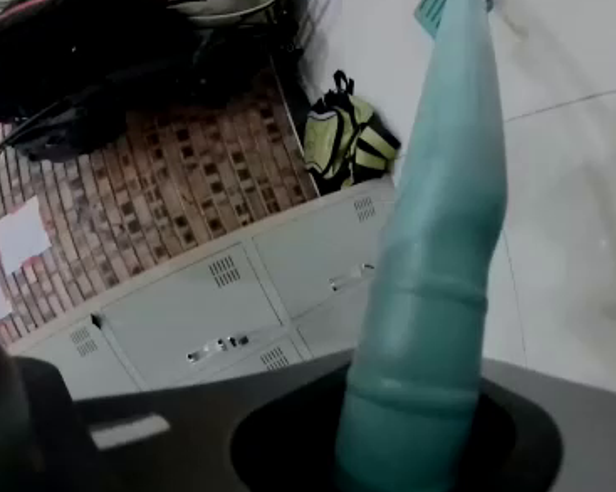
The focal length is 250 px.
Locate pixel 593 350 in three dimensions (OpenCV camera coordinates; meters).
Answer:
(0.566, 0.247, 0.293)

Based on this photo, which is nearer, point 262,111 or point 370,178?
point 370,178

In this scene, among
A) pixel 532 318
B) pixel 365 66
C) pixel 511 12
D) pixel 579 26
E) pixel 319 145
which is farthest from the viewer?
pixel 319 145

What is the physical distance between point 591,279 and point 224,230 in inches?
45.32

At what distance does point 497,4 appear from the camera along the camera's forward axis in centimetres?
24.6

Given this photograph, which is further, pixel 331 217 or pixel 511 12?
pixel 331 217

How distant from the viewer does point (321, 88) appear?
920 mm

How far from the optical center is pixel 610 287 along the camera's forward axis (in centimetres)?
23.9

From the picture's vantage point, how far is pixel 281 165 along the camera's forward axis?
1087mm

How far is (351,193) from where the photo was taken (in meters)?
0.741

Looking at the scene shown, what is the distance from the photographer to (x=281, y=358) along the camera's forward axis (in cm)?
71.8

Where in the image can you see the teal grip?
(428, 252)

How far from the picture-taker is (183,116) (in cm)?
96.9

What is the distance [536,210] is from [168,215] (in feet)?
3.815

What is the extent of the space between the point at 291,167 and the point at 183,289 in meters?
0.673

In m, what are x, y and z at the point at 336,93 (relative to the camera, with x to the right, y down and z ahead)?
(0.071, -0.525, 0.796)

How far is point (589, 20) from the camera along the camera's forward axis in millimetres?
128

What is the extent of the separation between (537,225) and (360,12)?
76.3 cm
